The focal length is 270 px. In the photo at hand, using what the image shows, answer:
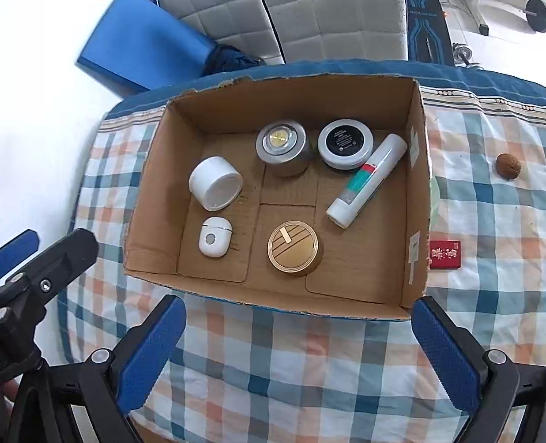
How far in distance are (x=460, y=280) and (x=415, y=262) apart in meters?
0.095

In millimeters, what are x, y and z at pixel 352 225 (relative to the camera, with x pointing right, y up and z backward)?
(97, -5, -321)

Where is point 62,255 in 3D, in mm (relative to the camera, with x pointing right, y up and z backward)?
(-84, -13, -84)

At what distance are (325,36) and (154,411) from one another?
0.969 meters

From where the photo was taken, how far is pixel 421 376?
24.8cm

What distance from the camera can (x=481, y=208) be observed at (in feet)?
0.886

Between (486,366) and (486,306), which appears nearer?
(486,366)

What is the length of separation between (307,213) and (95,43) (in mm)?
721

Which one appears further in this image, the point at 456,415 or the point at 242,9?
the point at 242,9

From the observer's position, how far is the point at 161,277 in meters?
0.321

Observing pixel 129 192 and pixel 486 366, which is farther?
pixel 129 192

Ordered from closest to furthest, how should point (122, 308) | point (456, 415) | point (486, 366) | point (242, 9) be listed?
1. point (486, 366)
2. point (456, 415)
3. point (122, 308)
4. point (242, 9)

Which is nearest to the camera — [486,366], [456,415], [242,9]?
[486,366]

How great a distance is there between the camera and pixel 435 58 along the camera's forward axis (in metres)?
0.942

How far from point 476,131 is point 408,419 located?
0.395 meters

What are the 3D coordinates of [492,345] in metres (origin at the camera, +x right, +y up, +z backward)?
(0.262, -0.153, -0.224)

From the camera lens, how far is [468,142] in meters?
0.290

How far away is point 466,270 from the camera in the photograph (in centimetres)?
26.3

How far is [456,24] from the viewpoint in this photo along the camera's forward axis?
1047mm

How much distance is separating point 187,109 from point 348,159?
0.240 metres

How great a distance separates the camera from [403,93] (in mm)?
261

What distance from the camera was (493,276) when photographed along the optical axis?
246 mm

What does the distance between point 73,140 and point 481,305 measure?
0.905 metres
